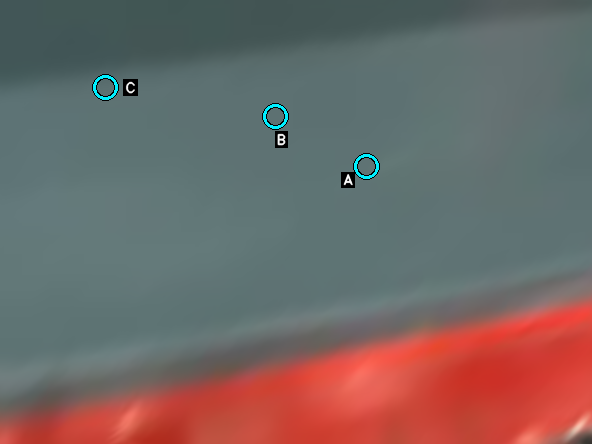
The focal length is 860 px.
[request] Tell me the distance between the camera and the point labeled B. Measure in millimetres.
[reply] 281 mm
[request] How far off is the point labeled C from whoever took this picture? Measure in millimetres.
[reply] 285 mm
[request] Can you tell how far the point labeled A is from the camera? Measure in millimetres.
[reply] 268 mm
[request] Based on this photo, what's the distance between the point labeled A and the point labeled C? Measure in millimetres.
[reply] 92 mm
